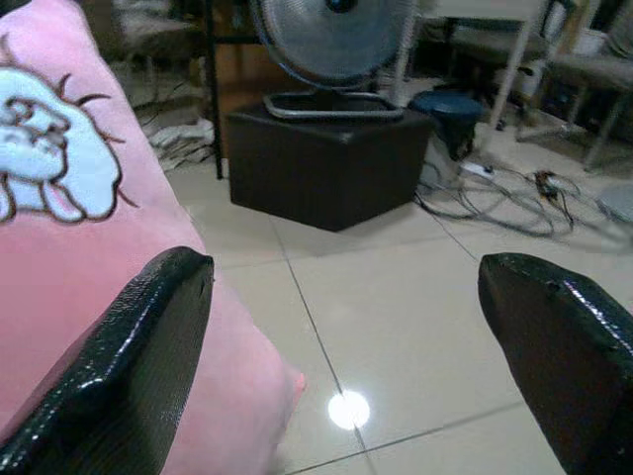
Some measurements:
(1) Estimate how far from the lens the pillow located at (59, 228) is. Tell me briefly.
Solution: It's roughly 19.0 centimeters from the lens.
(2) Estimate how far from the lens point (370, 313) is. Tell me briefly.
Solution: It's roughly 92.6 centimeters from the lens.
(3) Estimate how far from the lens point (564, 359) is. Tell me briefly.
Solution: It's roughly 7.1 centimeters from the lens.
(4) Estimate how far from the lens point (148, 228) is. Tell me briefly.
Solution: It's roughly 21.9 centimeters from the lens.
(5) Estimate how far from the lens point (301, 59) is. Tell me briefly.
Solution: It's roughly 103.6 centimeters from the lens.
